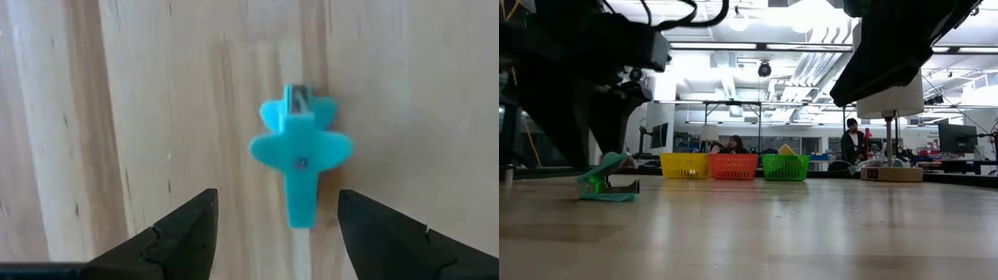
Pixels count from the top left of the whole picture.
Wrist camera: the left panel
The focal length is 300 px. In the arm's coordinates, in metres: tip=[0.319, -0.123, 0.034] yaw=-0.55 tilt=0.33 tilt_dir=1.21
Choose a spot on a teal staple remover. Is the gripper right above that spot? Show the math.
Teal staple remover: pixel (300, 158)
Spot straight below the gripper: (277, 194)
Error right in the image ≈ 0.007 m
Error up in the image ≈ 0.019 m
Image right, in the arm's axes = (cos(yaw), sin(yaw)) = (cos(-0.55), sin(-0.55)) = (0.853, -0.523)
Image up, in the arm's axes = (-sin(yaw), cos(yaw)) = (0.523, 0.853)
Move = error right × image right + error up × image up = 0.007 × (0.853, -0.523) + 0.019 × (0.523, 0.853) = (0.016, 0.013) m
Target = tip + move = (0.319, -0.123) + (0.016, 0.013) = (0.335, -0.110) m
Distance to move = √(0.016² + 0.013²) = 0.021 m
Lined up (within 0.02 m)? 0.021 ≥ 0.02, so no
